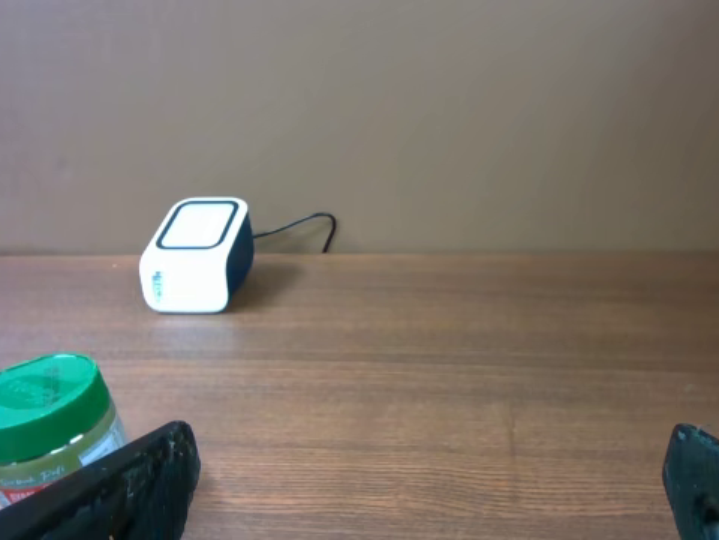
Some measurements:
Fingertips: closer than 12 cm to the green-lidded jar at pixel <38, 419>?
No
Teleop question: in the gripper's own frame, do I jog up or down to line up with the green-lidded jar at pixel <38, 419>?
Down
